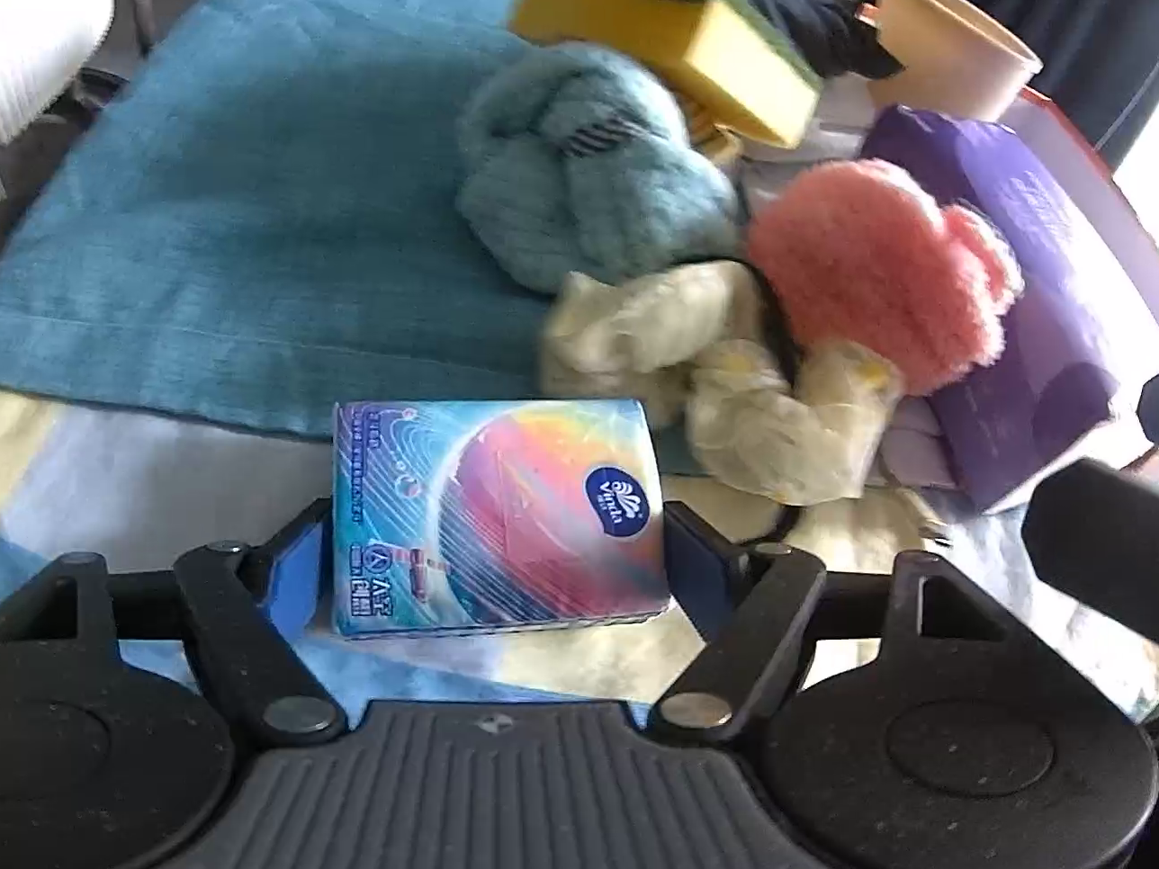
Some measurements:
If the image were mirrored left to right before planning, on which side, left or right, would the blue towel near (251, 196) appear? right
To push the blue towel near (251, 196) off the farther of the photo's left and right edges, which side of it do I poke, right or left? left
